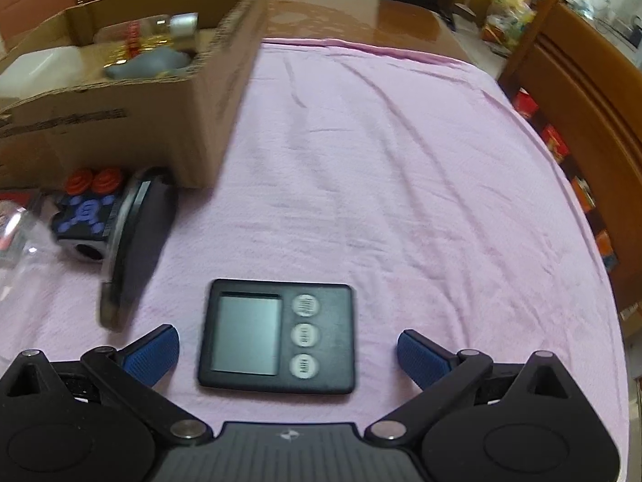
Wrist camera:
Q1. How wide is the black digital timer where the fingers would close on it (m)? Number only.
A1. 0.07

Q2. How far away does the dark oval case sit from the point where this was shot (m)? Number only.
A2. 0.15

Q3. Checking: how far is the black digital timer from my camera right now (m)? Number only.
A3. 0.14

